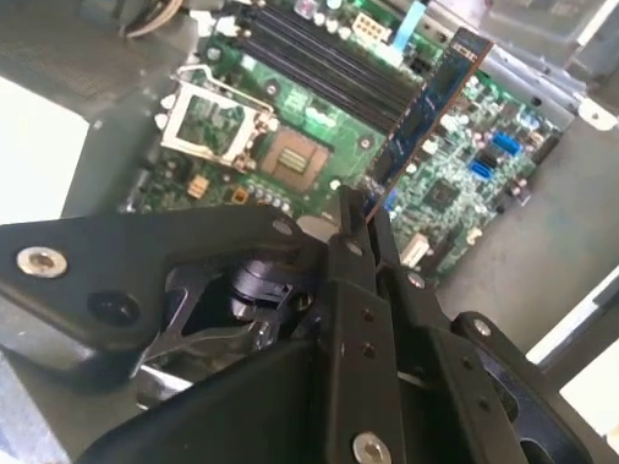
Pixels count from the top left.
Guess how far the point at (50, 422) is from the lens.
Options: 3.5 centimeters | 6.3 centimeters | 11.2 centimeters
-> 6.3 centimeters
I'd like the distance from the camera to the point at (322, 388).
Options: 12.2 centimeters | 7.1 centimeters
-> 7.1 centimeters
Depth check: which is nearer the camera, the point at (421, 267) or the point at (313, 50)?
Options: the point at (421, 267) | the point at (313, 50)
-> the point at (313, 50)
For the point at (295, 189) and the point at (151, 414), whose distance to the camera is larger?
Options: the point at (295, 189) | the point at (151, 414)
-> the point at (295, 189)
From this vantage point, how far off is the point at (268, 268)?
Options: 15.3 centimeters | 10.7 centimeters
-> 10.7 centimeters
